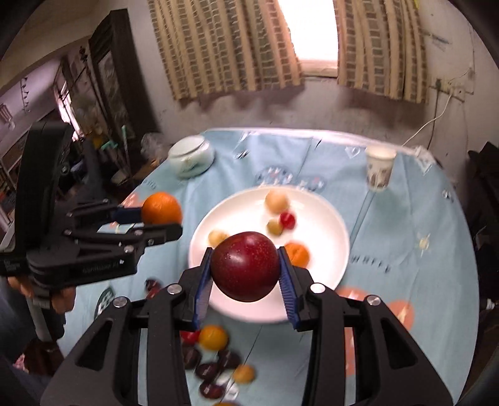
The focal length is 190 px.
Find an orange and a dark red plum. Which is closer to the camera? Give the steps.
Orange: pixel (161, 212), depth ≈ 16.2 cm
Dark red plum: pixel (245, 270), depth ≈ 8.9 cm
Depths: 8.9 < 16.2
Closer to the camera: dark red plum
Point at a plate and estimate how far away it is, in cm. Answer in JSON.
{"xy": [324, 218], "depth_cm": 30.9}
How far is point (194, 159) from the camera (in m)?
0.48
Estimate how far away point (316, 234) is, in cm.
30.5
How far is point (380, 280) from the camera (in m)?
0.22
